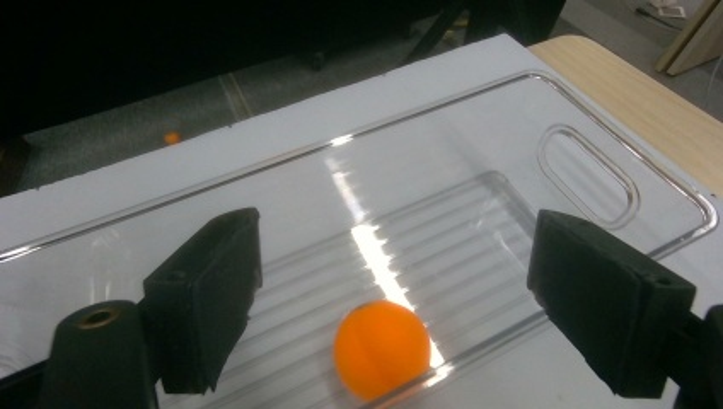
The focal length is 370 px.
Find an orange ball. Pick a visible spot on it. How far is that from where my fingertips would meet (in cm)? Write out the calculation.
Where the fingertips would meet: at (390, 225), depth ≈ 11.2 cm
Orange ball: at (382, 348), depth ≈ 14.2 cm
Forward = object depth - fingertip depth = 14.2 - 11.2 = 3.0 cm
Right of the fingertips ≈ 0.0 cm
Down from the fingertips ≈ 4.9 cm
Straight-line distance = √(forward² + right² + down²) = √(3.0² + 0.0² + 4.9²) = 5.7 cm
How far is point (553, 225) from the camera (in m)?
0.09
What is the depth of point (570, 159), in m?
0.24
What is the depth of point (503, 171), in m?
0.23
